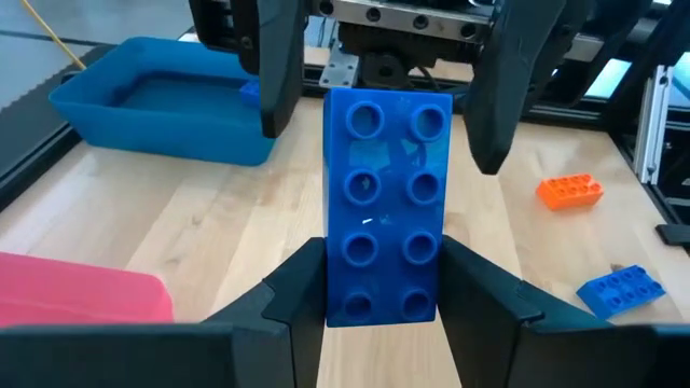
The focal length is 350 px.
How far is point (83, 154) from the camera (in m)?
0.43
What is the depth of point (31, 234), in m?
0.35
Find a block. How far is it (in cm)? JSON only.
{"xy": [386, 127], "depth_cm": 9.2}
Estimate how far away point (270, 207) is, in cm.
38.8
